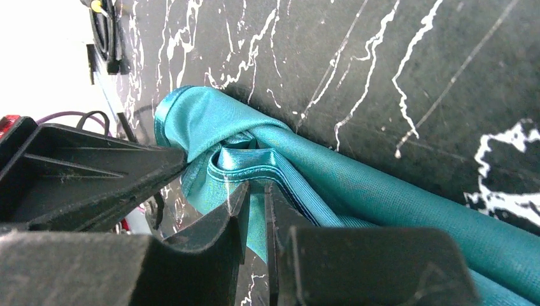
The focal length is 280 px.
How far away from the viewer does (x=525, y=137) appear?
0.231 ft

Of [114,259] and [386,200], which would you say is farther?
[386,200]

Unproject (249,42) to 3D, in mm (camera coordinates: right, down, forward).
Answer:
(-11, -62, 150)

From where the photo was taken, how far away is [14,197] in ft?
0.44

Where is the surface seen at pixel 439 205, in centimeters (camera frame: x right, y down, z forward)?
(5.3, 1.6, 8.5)

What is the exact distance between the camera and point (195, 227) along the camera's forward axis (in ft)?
0.28

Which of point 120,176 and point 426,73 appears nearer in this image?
point 426,73

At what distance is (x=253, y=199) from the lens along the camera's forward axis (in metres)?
0.14

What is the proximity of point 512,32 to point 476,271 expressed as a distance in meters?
0.07

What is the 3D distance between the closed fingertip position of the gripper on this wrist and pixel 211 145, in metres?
0.04

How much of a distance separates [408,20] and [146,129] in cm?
33.3

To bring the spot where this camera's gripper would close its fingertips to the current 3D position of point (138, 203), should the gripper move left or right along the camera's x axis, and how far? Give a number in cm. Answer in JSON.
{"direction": "left", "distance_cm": 6.8}

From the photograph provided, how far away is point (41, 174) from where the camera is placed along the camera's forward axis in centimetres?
14.6

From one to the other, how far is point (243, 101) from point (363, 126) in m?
0.08

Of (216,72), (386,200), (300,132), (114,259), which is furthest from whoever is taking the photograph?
(216,72)

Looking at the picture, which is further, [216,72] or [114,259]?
[216,72]

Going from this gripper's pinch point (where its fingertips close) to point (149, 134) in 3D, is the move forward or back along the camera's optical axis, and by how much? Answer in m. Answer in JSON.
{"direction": "forward", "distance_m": 0.193}

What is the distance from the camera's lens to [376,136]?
10.3 cm

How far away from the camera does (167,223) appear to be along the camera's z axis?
36.4 cm

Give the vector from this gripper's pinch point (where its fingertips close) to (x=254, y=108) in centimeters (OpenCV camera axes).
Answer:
(-0.1, -4.5, 1.0)

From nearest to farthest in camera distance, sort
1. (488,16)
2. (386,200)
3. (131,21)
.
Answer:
(488,16)
(386,200)
(131,21)

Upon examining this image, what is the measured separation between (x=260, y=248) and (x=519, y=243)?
4.61 inches

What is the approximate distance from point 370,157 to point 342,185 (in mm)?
15

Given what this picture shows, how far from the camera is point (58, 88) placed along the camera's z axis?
55.7cm

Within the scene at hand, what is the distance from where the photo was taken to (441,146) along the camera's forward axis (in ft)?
0.28

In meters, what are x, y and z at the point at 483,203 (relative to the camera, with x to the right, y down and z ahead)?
(0.063, 0.014, 0.080)
